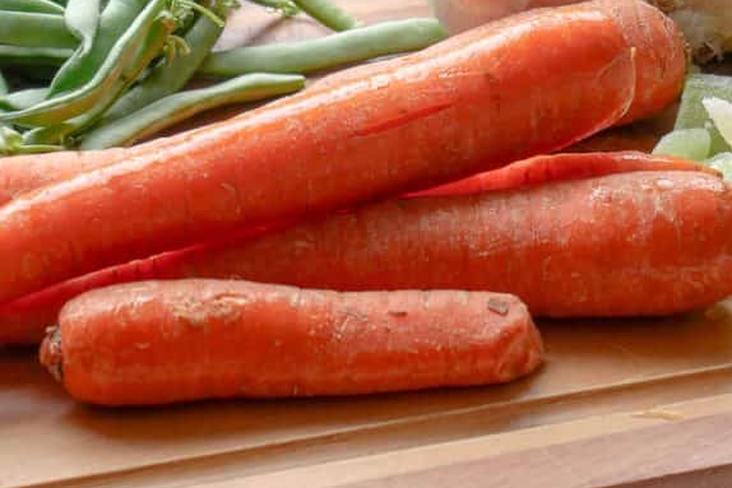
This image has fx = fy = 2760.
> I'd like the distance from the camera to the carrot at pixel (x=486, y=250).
It's roughly 629 millimeters from the lens.
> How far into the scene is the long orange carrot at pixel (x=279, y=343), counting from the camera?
Depth: 599 millimeters.
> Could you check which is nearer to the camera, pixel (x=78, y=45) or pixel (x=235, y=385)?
Pixel (x=235, y=385), I think.
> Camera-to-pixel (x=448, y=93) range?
It's 648 millimeters away.
